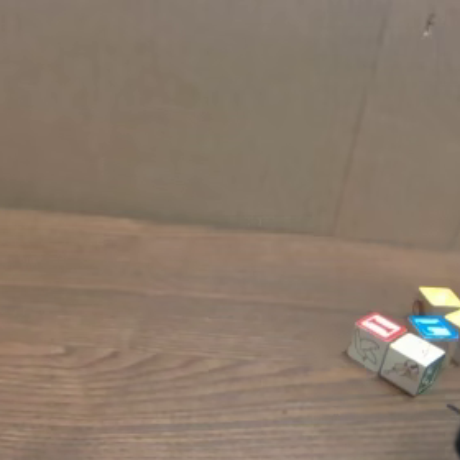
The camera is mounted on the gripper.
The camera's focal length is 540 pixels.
Query: I'm about to grab the pale whitish block located at [411, 368]. How wide is it? I need it in mm. Just the number.
Result: 39
